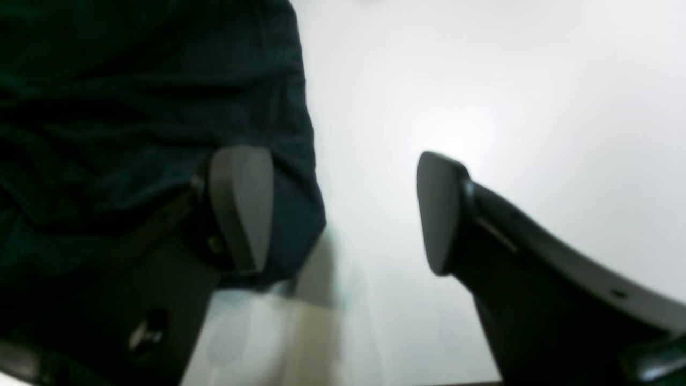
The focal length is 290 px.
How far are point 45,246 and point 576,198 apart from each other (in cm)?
29.0

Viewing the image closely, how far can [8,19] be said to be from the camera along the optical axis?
15.9 cm

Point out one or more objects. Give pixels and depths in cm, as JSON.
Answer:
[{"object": "bare table", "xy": [482, 80], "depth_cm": 19.4}]

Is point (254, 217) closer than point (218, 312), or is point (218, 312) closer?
point (254, 217)

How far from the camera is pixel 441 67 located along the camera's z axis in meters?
0.19

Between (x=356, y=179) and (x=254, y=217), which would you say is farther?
(x=356, y=179)

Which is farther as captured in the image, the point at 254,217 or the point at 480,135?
the point at 480,135

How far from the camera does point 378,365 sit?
0.506 ft

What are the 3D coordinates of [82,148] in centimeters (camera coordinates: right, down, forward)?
(-12.9, -2.2, 14.4)

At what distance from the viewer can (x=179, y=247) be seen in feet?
0.23

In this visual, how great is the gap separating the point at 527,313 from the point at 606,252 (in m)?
0.17

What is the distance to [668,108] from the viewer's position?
0.667 ft

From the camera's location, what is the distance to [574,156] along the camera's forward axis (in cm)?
18.9

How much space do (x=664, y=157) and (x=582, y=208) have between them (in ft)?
0.25

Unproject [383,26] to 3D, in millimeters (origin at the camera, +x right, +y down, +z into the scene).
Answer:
(26, -112, 196)

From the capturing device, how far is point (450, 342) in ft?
0.52

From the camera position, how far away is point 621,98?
0.660 ft

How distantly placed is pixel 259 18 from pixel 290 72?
0.139 feet
